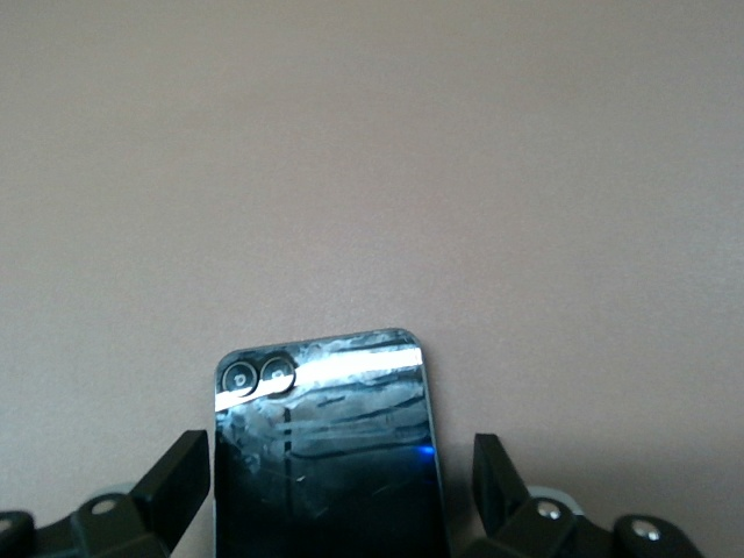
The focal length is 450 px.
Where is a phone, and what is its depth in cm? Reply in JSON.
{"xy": [327, 465], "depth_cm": 14.3}
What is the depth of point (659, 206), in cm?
16.7
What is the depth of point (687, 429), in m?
0.144
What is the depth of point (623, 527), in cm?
9.8
